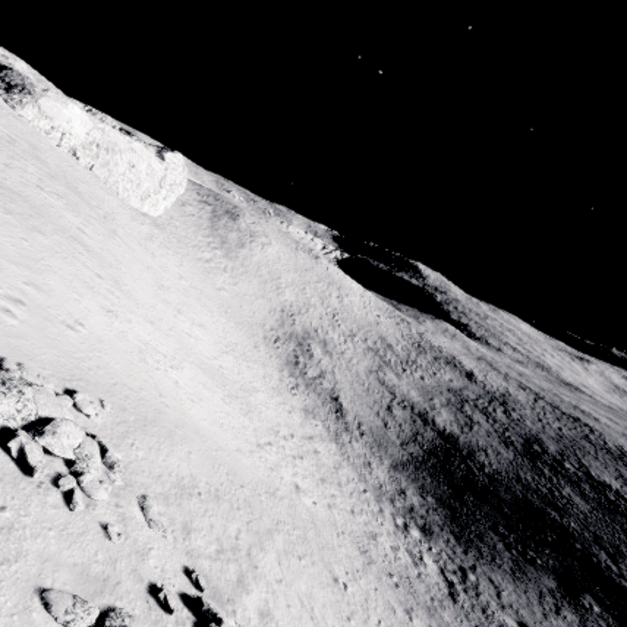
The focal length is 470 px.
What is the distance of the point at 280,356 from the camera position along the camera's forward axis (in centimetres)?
5313

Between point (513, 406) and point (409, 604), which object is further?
point (513, 406)

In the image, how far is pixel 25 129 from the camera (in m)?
35.1

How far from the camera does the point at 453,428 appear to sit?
59358 millimetres

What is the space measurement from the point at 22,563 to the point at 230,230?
64204mm

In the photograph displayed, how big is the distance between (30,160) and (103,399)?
21.4 metres

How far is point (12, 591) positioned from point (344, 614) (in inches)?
545

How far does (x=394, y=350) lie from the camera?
7586 centimetres

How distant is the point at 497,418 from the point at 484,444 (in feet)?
38.2

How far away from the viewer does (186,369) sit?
2725 cm

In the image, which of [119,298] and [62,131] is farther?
[62,131]

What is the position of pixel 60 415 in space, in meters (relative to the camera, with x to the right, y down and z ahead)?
(-6.73, 2.61, 13.00)

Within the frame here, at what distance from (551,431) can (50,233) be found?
2869 inches

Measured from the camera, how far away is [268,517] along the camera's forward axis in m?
21.3

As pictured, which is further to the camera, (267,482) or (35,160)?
(35,160)

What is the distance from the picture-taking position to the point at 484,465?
53.5 metres

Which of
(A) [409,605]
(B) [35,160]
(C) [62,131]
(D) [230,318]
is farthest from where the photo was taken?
(D) [230,318]

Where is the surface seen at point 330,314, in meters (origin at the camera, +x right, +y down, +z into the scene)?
(2.60, -0.30, 72.80)

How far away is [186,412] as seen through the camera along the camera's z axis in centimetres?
2244

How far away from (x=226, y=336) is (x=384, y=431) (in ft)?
65.6

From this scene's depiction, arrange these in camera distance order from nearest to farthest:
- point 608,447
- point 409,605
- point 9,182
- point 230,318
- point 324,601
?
point 324,601
point 9,182
point 409,605
point 230,318
point 608,447

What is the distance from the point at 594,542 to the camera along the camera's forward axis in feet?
147

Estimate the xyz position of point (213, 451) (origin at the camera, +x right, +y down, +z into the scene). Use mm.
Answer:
(-4443, 5963, 21781)
